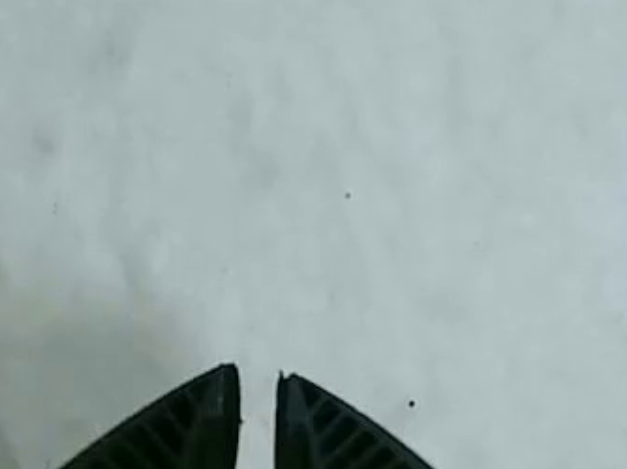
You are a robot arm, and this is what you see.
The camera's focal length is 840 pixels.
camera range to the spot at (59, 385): 0.146 meters.
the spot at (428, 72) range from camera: 0.164 meters.
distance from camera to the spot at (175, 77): 0.157 meters.
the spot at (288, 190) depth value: 0.157 meters.
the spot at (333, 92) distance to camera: 0.161 meters.
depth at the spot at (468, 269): 0.160 meters.
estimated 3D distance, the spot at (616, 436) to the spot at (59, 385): 0.104 meters.
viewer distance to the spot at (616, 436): 0.160 meters.
